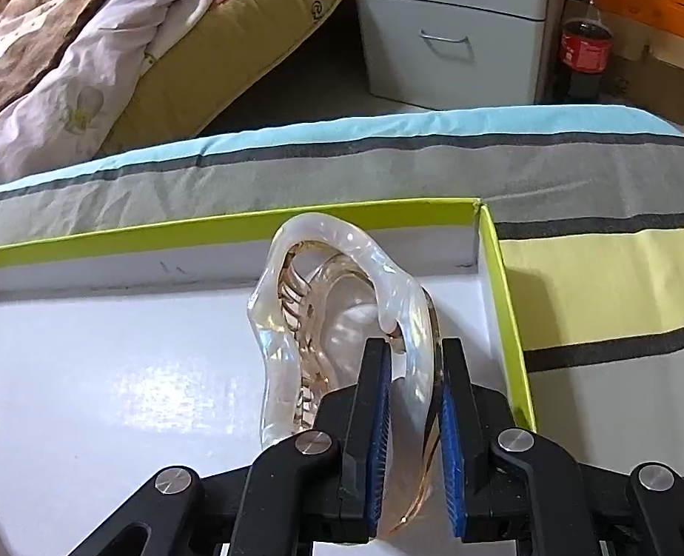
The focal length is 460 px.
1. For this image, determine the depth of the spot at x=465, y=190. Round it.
~18cm.
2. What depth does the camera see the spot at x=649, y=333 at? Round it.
~13cm.
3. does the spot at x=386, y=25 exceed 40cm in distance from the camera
Yes.
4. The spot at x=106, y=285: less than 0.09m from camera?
No.
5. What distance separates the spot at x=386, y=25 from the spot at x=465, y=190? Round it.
~79cm.
